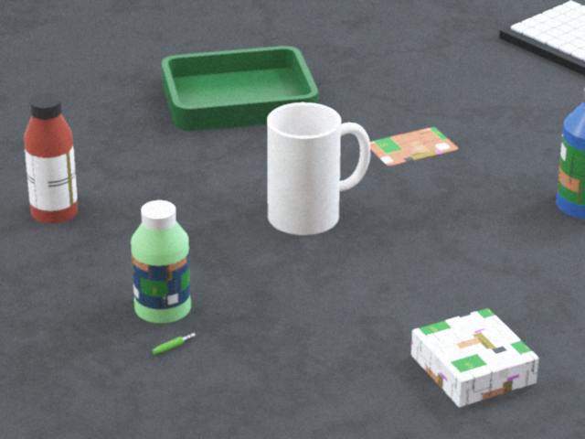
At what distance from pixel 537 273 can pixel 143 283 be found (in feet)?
1.242

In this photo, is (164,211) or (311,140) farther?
(311,140)

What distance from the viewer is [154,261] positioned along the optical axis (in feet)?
4.976

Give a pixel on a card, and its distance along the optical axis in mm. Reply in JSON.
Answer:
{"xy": [411, 146], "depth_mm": 1830}

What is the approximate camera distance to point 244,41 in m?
2.050

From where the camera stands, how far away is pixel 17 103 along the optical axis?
1913 mm

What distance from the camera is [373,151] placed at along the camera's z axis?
1.821 m

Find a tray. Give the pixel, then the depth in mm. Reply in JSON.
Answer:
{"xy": [235, 86], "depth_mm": 1944}

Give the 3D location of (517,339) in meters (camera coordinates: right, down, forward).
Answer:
(0.197, 0.105, 1.483)

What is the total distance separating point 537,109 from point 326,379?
0.556 metres

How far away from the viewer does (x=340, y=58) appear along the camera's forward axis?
2013 mm

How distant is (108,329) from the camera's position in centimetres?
154.3

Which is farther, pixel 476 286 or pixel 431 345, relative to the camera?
pixel 476 286

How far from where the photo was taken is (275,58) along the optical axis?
1975mm

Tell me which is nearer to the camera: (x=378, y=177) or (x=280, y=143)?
(x=280, y=143)

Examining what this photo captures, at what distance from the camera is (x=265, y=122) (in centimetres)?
187.2

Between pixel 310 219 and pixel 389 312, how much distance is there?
6.02 inches

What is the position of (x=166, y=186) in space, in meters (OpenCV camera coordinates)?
(-0.130, -0.035, 1.760)

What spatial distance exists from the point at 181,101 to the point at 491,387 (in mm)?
611
